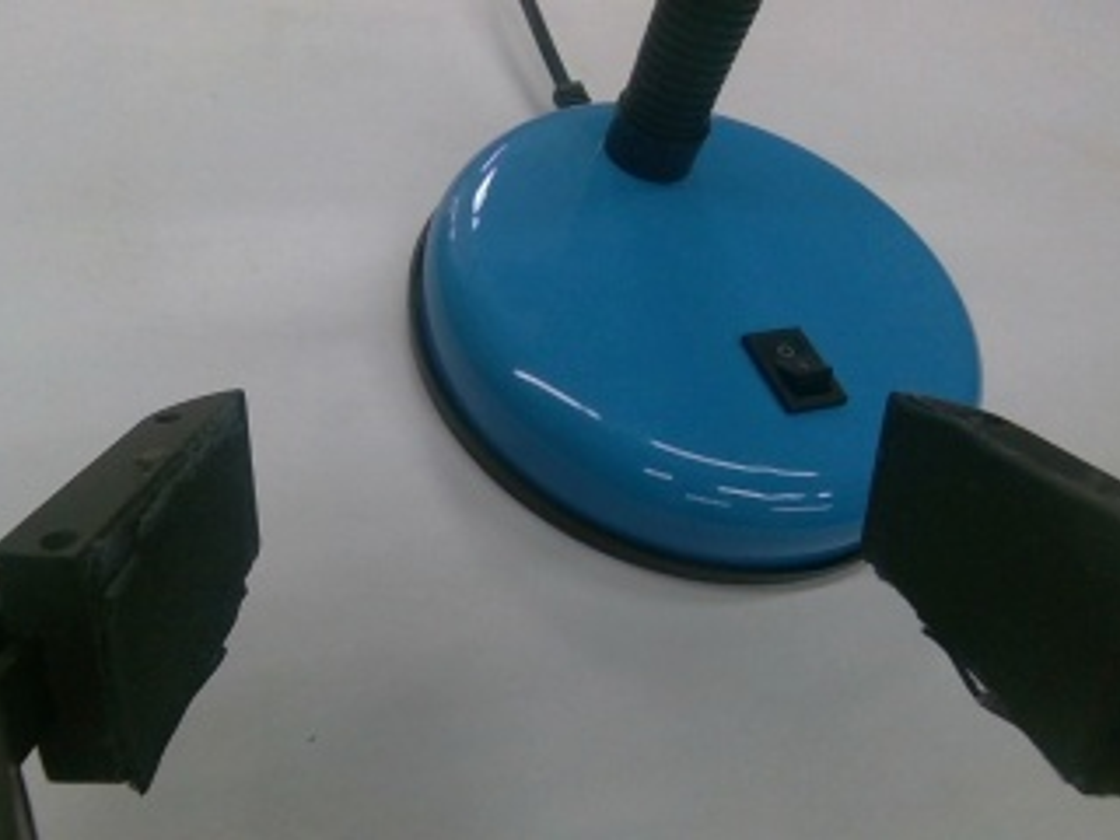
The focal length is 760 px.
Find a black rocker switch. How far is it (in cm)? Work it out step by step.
Pixel: (792, 369)
Edges: (766, 329), (820, 406)
Size in the image = sqrt((820 - 766)^2 + (406 - 329)^2) = 94 px
True size ≈ 2.1 cm
Depth = focal length * true size / size in the image = 760 * 2.1 / 94 = 17.0 cm
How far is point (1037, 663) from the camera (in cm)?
7.4
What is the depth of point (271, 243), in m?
0.197
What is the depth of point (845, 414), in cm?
16.0
